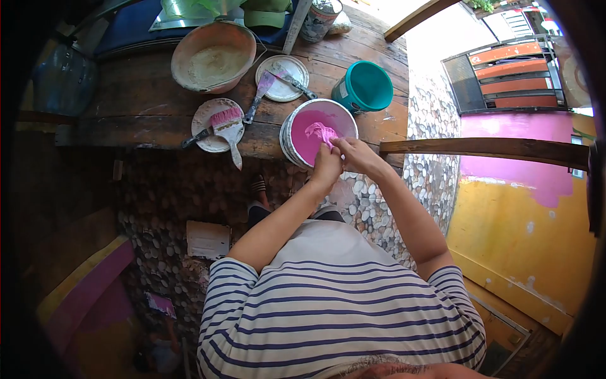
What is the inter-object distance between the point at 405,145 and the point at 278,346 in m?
0.621

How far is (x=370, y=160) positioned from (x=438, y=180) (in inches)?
76.44

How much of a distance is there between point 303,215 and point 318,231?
0.194 feet

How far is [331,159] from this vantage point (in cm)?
38.5

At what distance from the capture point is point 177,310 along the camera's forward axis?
4.516ft

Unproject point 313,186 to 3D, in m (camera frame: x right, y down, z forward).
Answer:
(0.013, -0.004, 0.370)

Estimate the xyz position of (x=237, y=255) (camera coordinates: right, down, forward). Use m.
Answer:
(-0.135, 0.128, 0.341)

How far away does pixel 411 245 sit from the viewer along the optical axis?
0.362 m

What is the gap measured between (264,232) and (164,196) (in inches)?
49.46

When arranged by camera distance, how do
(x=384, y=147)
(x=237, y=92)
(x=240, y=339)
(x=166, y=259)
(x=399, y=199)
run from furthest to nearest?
(x=166, y=259)
(x=384, y=147)
(x=237, y=92)
(x=399, y=199)
(x=240, y=339)

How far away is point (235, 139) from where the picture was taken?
55.7 cm

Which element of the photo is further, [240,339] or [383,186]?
[383,186]

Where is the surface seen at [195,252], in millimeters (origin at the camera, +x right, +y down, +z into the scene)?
(-852, 489, 1248)

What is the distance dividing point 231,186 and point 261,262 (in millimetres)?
1040

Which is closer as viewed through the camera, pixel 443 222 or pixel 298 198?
pixel 298 198

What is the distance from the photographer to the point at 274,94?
0.581 m

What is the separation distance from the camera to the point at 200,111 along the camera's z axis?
52.0cm

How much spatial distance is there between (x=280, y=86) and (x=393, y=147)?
441mm

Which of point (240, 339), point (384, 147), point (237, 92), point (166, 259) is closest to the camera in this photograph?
point (240, 339)

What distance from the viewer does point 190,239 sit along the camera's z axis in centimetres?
121.7

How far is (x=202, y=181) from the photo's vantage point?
120.4cm

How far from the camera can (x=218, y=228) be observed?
1.271 meters
